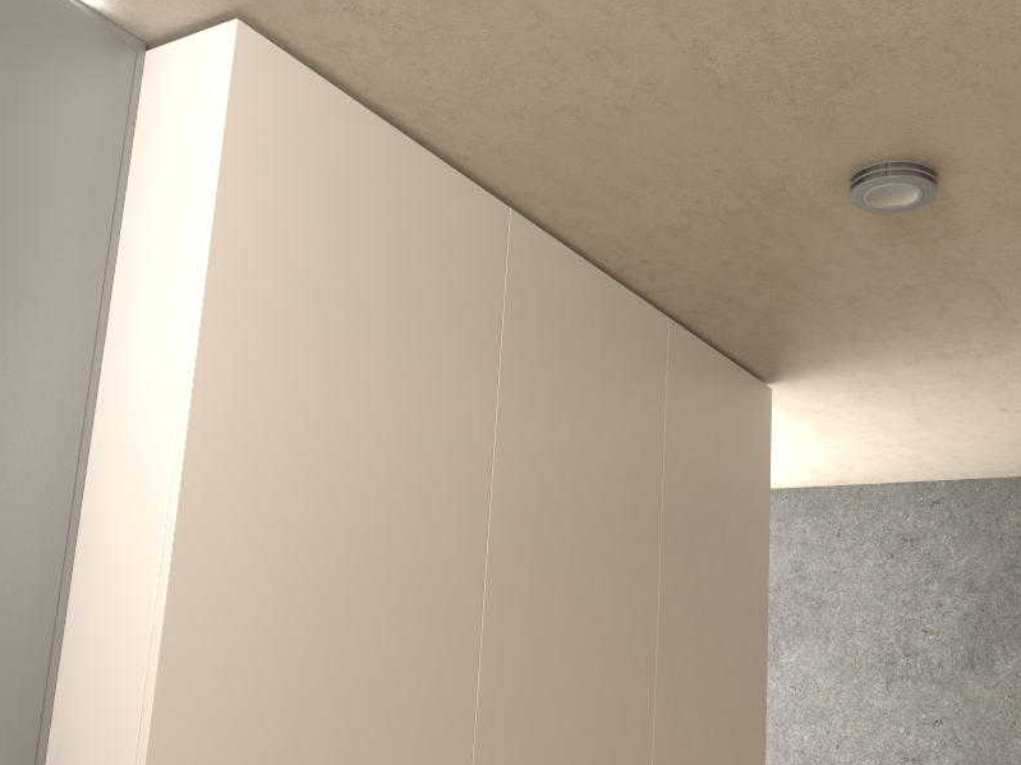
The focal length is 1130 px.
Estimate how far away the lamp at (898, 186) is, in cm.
231.9
